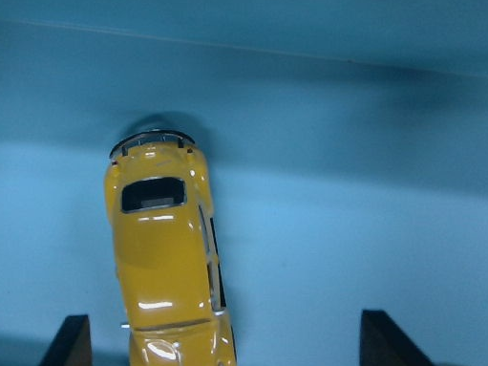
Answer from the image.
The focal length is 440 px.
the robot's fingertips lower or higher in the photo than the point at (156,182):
lower
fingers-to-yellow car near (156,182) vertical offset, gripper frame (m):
0.049 up
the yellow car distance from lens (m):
0.185
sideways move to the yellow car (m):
0.026 to the left
